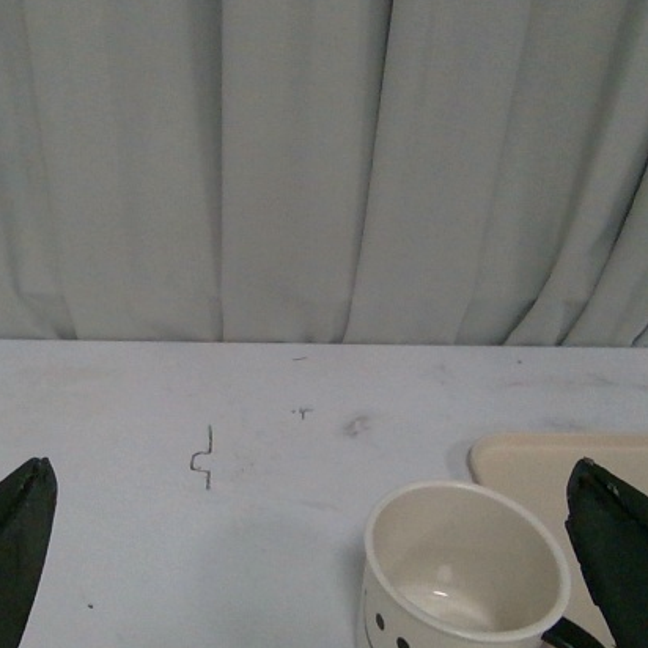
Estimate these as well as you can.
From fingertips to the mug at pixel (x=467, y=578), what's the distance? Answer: ~32.0 centimetres
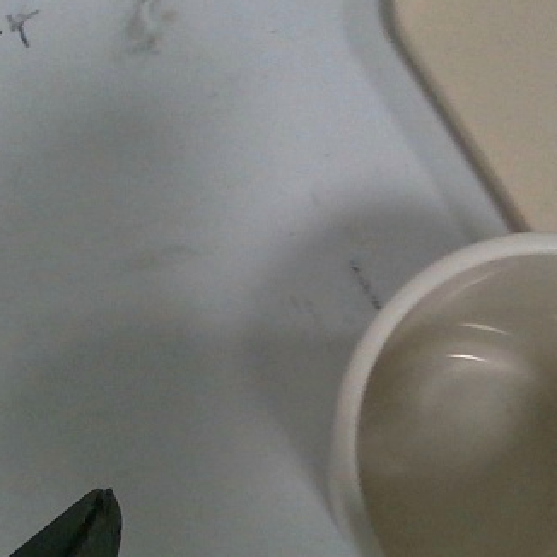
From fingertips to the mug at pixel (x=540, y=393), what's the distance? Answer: ~14.0 centimetres
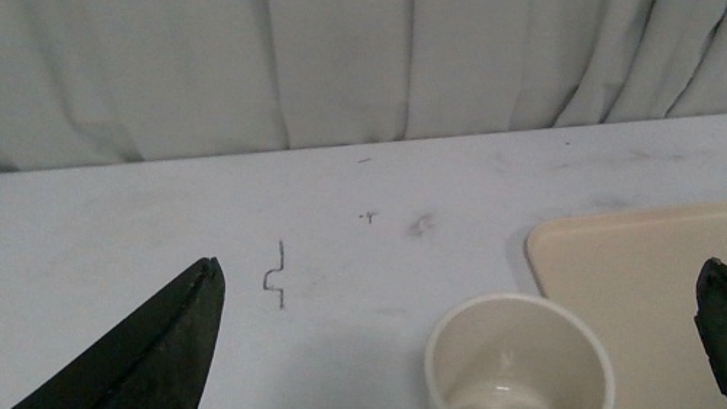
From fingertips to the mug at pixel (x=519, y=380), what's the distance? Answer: ~31.2 centimetres
